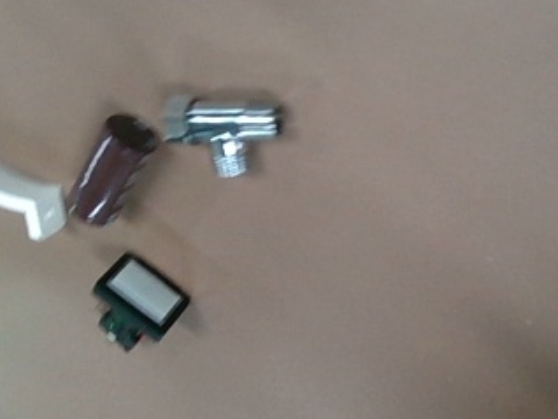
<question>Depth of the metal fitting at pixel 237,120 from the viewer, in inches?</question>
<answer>12.9 inches</answer>
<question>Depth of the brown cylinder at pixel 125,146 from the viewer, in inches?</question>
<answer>13.7 inches</answer>
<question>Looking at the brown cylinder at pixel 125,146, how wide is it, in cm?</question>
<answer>2.6 centimetres</answer>
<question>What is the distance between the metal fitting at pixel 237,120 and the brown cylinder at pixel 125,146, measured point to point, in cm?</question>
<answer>6.4 centimetres</answer>
